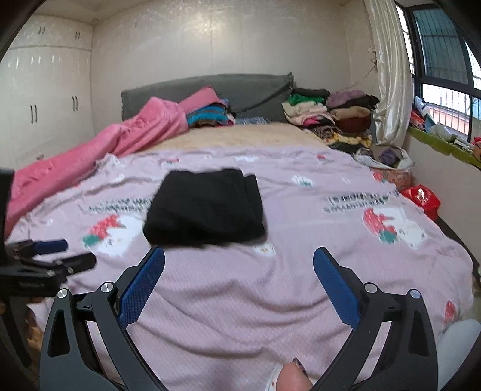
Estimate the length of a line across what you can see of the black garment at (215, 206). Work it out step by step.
Actual size ≈ 19.4 cm
Opposite edges: (149, 209), (262, 205)
Apparent size = √((262 - 149)² + (209 - 205)²) = 113 px
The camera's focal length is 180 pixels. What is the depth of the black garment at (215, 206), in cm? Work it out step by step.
Depth = focal length × actual size / apparent size = 180 × 19.4 / 113 = 30.9 cm
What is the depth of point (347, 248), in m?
0.242
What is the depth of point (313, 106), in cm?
148.3
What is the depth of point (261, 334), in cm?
15.2
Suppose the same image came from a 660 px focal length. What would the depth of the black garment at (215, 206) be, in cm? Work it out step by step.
Depth = focal length × actual size / apparent size = 660 × 19.4 / 113 = 113.3 cm
